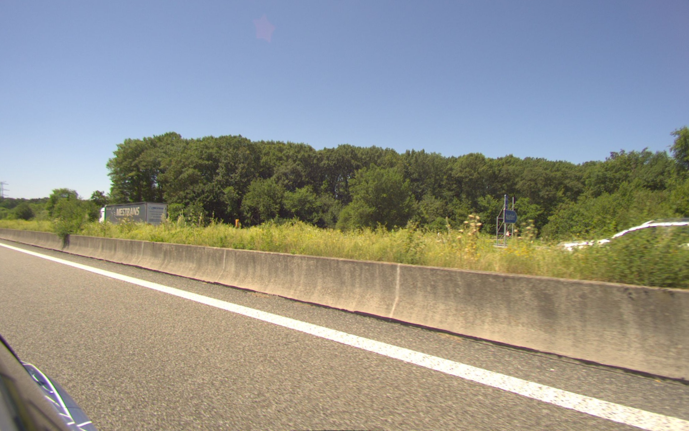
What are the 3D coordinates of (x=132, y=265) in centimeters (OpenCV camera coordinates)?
(-626, 150, 1084)

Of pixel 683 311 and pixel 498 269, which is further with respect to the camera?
pixel 498 269

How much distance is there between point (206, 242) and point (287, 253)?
10.4 ft

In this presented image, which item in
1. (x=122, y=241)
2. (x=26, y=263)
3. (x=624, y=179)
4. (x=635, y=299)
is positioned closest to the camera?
(x=635, y=299)

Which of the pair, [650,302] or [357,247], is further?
[357,247]

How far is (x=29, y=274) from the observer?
9.81 meters

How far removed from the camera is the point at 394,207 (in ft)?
173

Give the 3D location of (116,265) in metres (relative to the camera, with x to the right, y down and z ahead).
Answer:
(-7.05, 1.59, 11.35)

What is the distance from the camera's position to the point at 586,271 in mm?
4086

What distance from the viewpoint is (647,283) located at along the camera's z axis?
3465 millimetres

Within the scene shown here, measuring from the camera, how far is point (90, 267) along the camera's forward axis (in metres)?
11.2

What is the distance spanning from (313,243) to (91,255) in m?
11.0

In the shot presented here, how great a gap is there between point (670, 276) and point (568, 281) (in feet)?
2.76

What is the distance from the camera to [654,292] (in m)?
3.34

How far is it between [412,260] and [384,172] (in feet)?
150

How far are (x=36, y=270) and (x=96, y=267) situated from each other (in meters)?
1.52

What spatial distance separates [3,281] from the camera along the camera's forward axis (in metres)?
8.76

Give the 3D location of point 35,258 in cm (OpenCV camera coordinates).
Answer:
(-1213, 170, 1432)

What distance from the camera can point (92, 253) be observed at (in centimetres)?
1357

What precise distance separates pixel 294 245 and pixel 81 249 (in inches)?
469

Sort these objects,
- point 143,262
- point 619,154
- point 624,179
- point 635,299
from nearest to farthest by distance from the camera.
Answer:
point 635,299 → point 143,262 → point 624,179 → point 619,154

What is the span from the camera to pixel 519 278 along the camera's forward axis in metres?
4.11

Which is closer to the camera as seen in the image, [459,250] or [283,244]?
[459,250]
